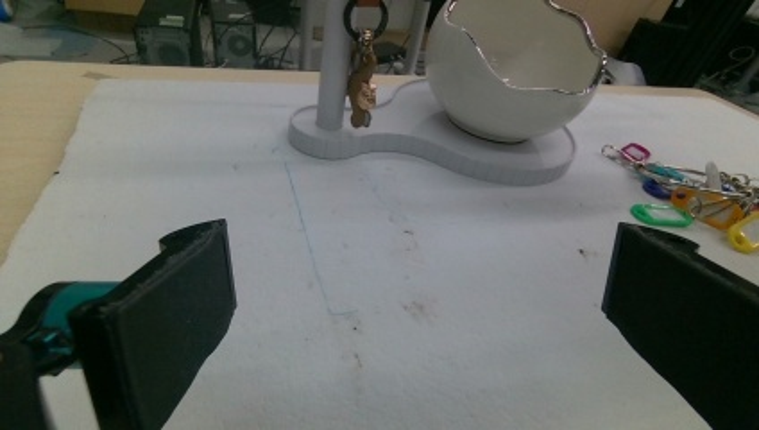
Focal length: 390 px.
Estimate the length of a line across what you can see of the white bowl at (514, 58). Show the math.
Real size ≈ 12.8 cm
Edge pixels: (426, 70), (602, 70)
Apparent size = 602 - 426 = 176 px
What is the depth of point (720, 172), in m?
0.348
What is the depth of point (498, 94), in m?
0.265
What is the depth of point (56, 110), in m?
0.304
